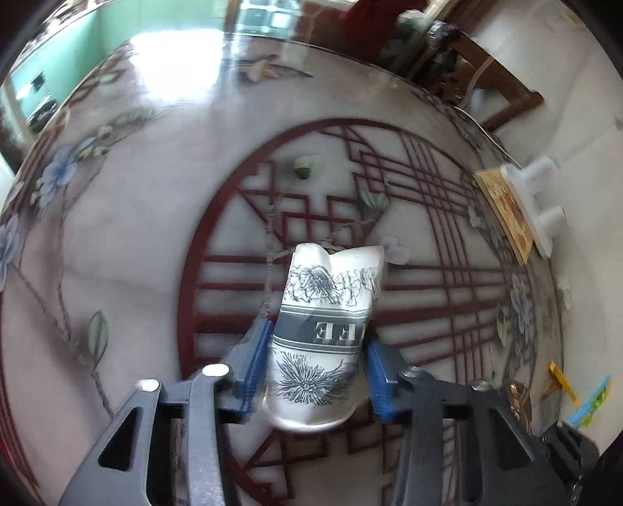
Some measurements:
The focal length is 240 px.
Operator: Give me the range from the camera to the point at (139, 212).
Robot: 12.7 cm.
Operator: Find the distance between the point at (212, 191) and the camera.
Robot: 14.9 cm.
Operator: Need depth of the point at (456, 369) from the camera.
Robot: 16.5 cm.
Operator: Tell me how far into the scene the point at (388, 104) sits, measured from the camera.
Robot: 26.6 cm.
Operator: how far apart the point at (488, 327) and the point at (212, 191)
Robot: 28.0 cm.
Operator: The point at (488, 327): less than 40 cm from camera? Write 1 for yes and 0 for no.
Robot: 1
